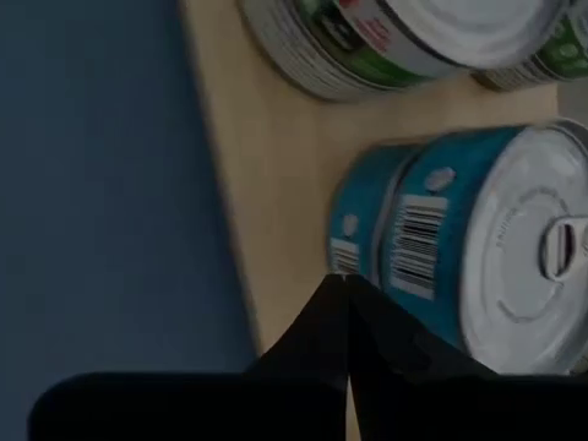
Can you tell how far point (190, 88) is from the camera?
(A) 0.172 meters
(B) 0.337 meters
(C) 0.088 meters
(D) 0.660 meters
(A)
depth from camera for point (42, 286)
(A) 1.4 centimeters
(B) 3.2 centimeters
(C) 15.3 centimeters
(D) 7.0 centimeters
(C)
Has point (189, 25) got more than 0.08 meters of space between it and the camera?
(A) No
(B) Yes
(B)
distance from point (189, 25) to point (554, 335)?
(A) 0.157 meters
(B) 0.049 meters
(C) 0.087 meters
(A)
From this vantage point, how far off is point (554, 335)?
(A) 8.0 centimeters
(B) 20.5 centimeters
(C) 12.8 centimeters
(C)
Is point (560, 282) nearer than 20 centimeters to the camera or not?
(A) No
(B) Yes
(B)
